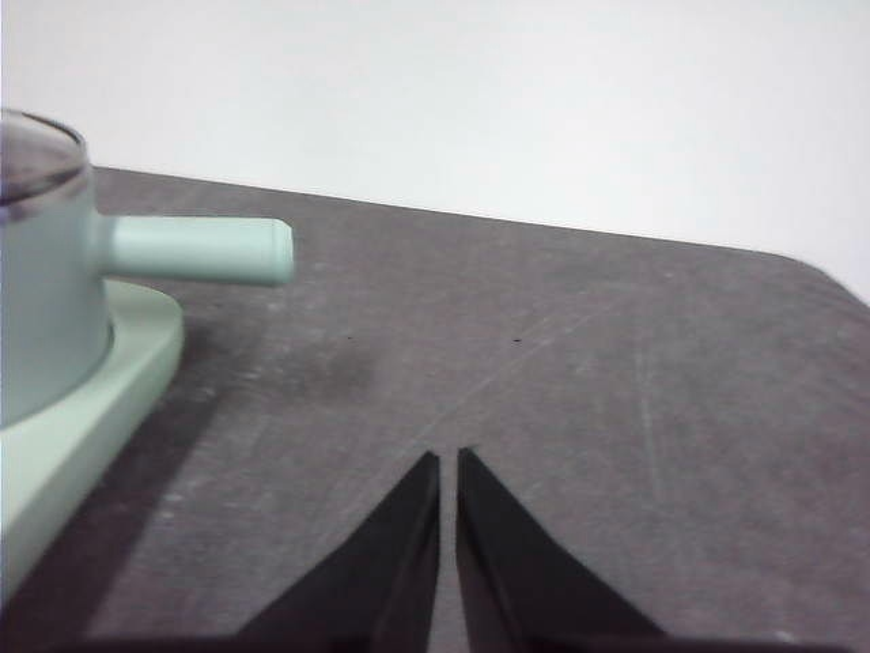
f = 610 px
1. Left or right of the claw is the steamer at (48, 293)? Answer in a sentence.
With the gripper as reference, the steamer at (48, 293) sits to the left.
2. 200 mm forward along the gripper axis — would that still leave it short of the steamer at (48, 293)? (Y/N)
N
